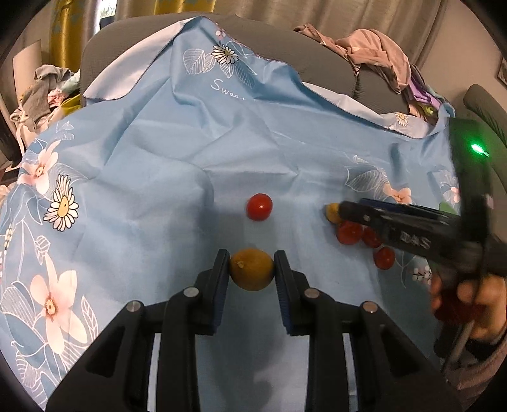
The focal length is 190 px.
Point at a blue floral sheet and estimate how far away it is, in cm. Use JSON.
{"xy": [125, 201], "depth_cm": 15.1}
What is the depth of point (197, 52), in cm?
30.0
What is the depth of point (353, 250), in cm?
21.0
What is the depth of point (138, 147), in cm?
18.9
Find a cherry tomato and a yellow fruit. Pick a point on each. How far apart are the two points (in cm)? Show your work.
Cherry tomato: pixel (259, 206), depth ≈ 19.0 cm
Yellow fruit: pixel (252, 265), depth ≈ 10.5 cm
Offset in the image plane ≈ 3.3 cm
Depth offset = 19.0 - 10.5 = 8.5 cm
Distance = sqrt(offset in the image plane^2 + depth offset^2) = sqrt(3.3^2 + 8.5^2) = 9.1 cm
